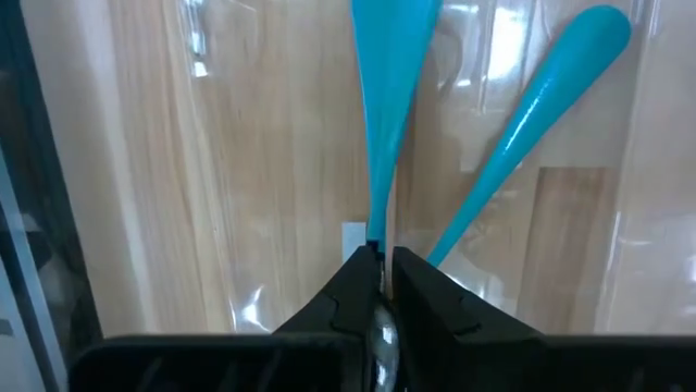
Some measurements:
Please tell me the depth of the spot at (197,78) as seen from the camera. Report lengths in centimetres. 12.6cm
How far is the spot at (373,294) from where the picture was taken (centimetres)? 7.6cm
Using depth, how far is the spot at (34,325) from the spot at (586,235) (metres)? 0.226m
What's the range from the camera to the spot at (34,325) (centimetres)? 14.9cm
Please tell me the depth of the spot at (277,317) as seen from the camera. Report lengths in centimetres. 15.1cm
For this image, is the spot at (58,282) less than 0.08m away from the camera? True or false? false
